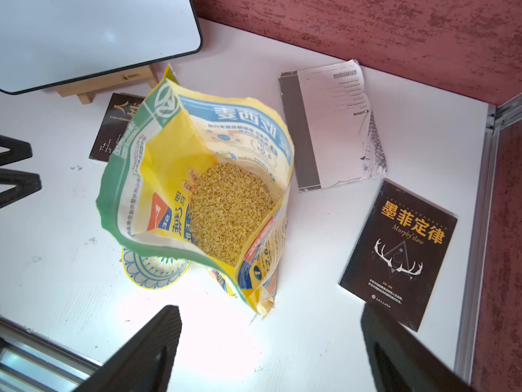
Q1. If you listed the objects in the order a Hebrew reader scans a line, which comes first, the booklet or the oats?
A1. the booklet

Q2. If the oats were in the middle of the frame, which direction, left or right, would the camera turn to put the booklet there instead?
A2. right

